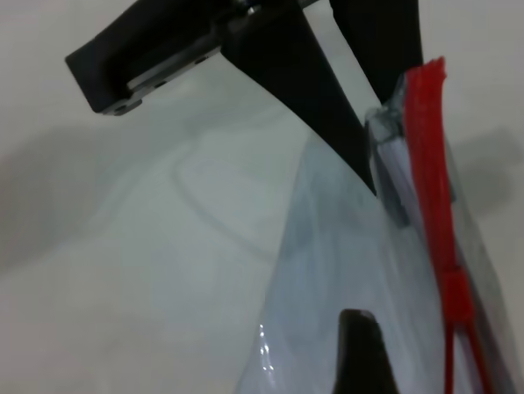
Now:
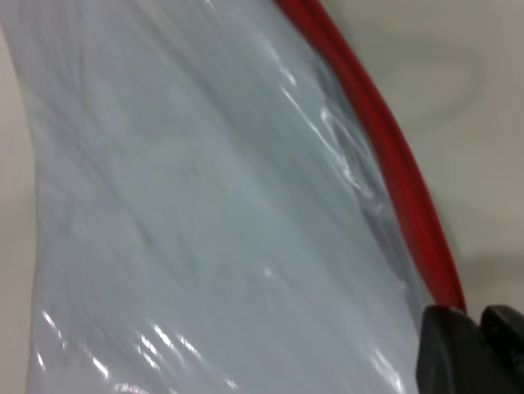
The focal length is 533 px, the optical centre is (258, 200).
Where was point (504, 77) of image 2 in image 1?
out of view
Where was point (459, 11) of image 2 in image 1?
out of view
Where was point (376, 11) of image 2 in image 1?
out of view
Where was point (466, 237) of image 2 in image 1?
out of view
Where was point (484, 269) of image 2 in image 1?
out of view
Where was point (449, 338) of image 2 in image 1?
on the gripper
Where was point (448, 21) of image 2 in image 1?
out of view
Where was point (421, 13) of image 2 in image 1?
out of view
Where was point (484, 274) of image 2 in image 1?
out of view
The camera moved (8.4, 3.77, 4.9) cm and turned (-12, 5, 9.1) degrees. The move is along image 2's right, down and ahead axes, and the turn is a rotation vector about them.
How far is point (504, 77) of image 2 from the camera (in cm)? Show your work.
In image 1: out of view, so can't triangulate
Depth by eye ≈ 22.9 cm
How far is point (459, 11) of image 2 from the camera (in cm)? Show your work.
In image 1: out of view, so can't triangulate
Depth by eye ≈ 24.0 cm
